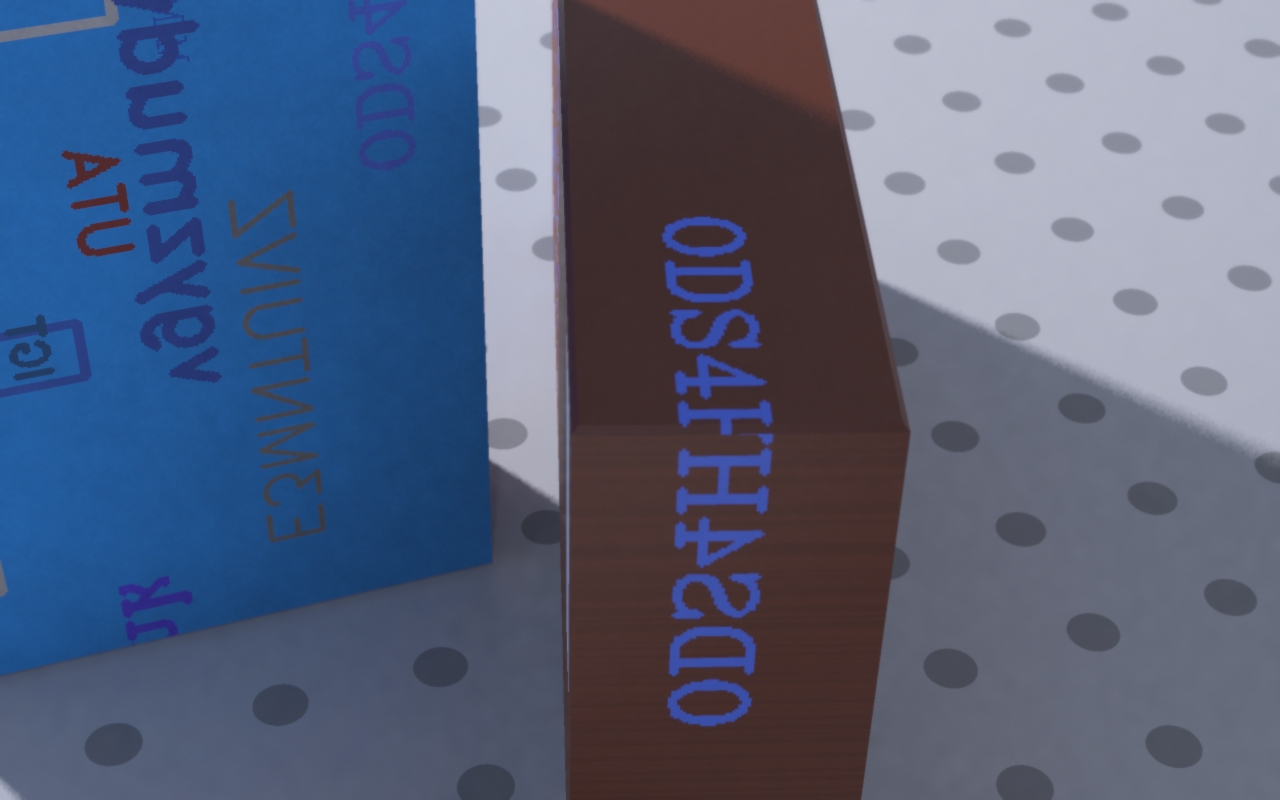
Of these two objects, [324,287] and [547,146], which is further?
[547,146]

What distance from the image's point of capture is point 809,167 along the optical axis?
0.265 m

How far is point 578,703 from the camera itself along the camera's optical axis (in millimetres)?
252

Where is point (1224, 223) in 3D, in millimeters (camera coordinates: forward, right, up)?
(427, 116, 35)

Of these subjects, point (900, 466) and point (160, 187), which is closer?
point (900, 466)

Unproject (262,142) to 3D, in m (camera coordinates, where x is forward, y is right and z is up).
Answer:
(0.283, -0.050, 0.034)

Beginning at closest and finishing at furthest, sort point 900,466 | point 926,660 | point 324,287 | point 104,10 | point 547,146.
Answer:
point 900,466, point 104,10, point 324,287, point 926,660, point 547,146

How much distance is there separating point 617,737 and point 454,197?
8.4 cm

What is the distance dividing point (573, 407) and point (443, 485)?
107 mm

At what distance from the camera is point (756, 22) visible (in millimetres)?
292

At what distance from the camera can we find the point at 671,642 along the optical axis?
246 millimetres

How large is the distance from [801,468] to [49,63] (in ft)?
0.358

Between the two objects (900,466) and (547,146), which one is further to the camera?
(547,146)

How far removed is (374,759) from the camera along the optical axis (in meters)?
0.315

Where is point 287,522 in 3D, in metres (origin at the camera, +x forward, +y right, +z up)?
(0.326, -0.054, -0.019)

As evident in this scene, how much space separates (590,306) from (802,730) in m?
0.058

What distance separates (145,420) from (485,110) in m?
0.165

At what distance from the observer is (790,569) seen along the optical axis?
24.0 centimetres

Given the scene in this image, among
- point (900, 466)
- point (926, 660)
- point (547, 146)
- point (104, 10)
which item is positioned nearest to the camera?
point (900, 466)

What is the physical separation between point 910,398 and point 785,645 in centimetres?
14.1

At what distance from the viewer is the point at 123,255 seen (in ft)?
0.941

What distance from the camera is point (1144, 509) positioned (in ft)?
1.184

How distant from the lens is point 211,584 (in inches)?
12.94
